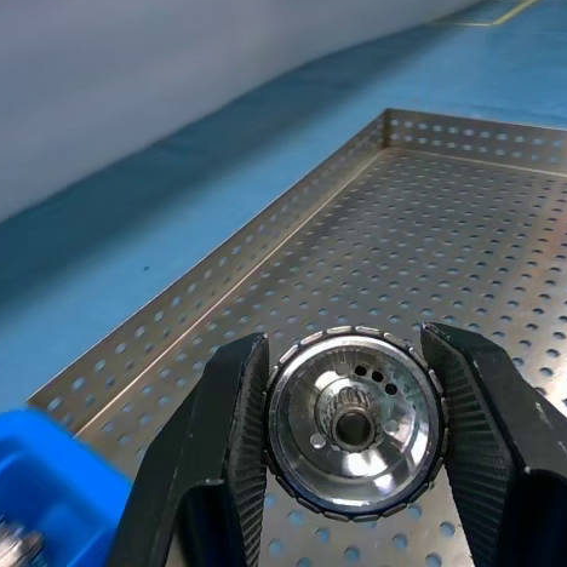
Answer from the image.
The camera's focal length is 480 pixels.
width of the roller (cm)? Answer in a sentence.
The roller measures 3.1 cm across.
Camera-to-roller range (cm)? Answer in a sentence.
The roller lies at roughly 8.4 cm from the camera.
